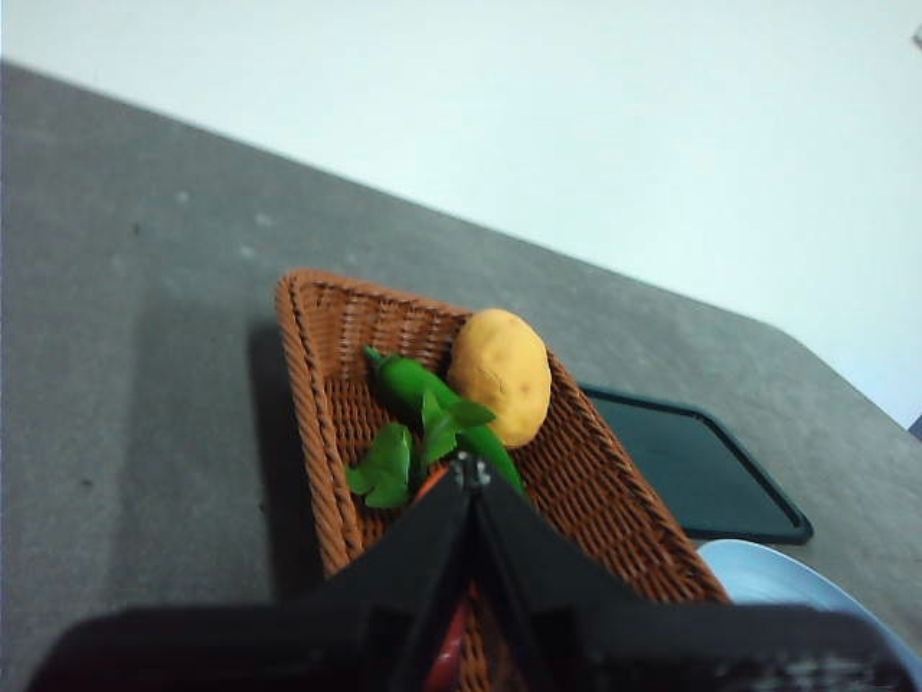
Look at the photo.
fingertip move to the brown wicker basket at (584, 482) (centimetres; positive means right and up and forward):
[6.5, -13.4, 21.2]
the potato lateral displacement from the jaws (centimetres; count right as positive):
1.7
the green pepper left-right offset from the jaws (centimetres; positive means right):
-4.1
